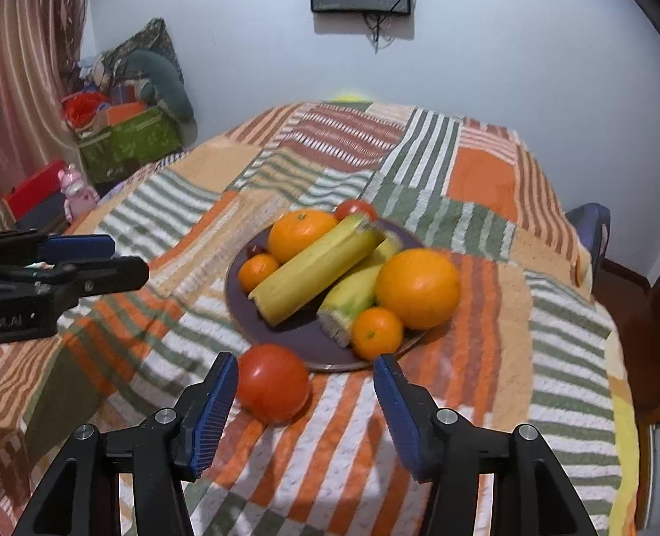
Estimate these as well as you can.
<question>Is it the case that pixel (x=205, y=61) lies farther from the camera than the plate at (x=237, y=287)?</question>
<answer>Yes.</answer>
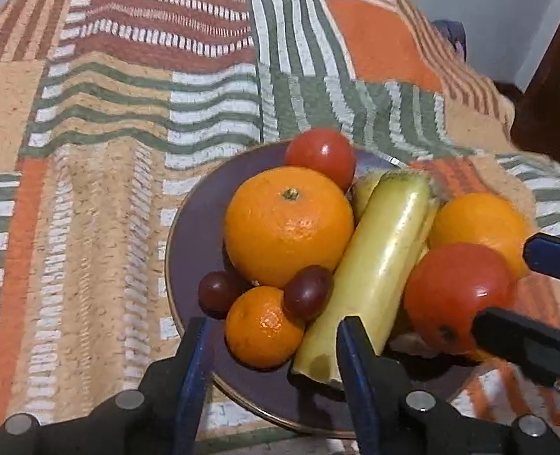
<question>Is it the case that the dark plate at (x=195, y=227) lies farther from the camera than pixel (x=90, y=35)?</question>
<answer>No.</answer>
